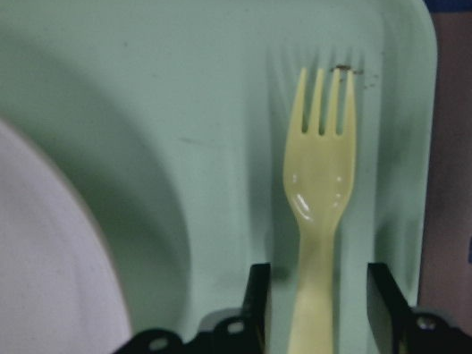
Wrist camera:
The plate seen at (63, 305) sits 97mm from the gripper's fingertips.
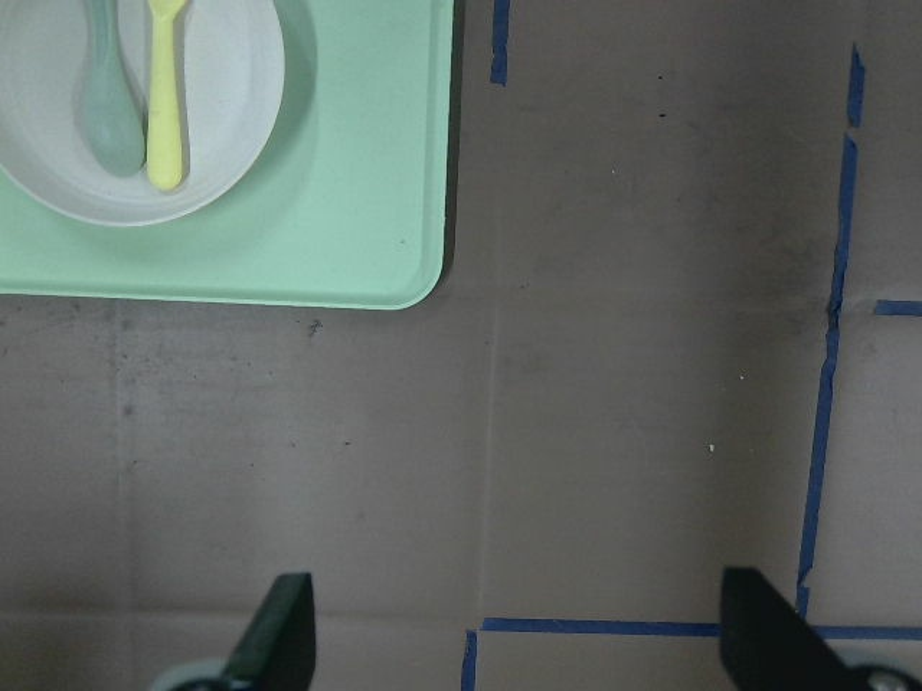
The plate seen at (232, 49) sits 391mm from the gripper's fingertips.
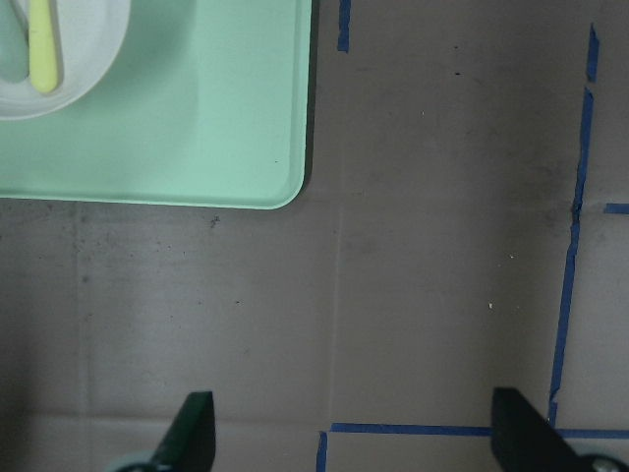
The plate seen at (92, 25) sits 410mm from the gripper's fingertips.
